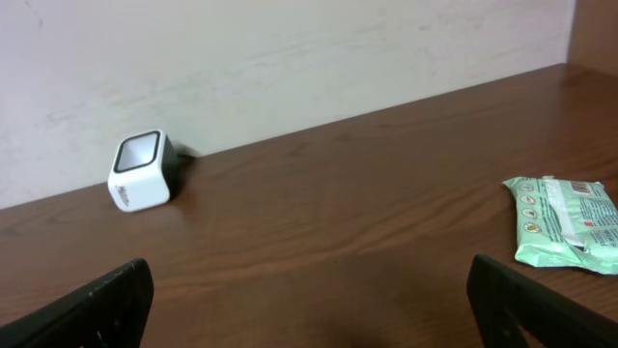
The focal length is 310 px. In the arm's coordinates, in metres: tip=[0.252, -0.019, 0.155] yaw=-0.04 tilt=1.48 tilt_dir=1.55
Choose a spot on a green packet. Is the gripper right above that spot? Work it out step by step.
Green packet: at (567, 214)
Where the gripper would land: below the picture
Offset right in the picture ≈ 0.199 m
Offset up in the picture ≈ 0.154 m
Picture right, in the arm's axes = (cos(yaw), sin(yaw)) = (cos(-0.04), sin(-0.04)) = (0.999, -0.040)
Picture up, in the arm's axes = (-sin(yaw), cos(yaw)) = (0.040, 0.999)
Move = offset right × picture right + offset up × picture up = 0.199 × (0.999, -0.040) + 0.154 × (0.040, 0.999) = (0.205, 0.146) m
Target = tip + move = (0.252, -0.019) + (0.205, 0.146) = (0.457, 0.127) m
Length of the move = √(0.205² + 0.146²) = 0.252 m
Lined up (within 0.02 m)? 0.252 ≥ 0.02, so no
